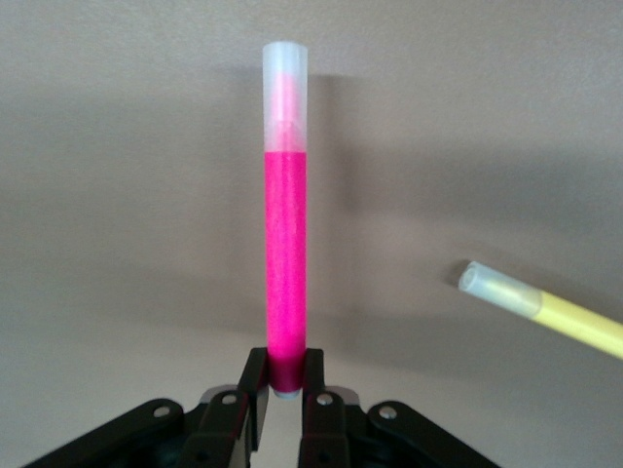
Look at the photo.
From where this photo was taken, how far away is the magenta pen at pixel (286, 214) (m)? 0.131 meters
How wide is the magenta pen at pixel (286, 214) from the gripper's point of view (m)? 0.015 meters
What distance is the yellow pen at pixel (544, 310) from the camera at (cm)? 17.3 centimeters
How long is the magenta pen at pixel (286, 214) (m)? 0.126 meters
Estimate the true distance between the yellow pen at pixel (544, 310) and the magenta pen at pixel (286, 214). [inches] 5.2 inches
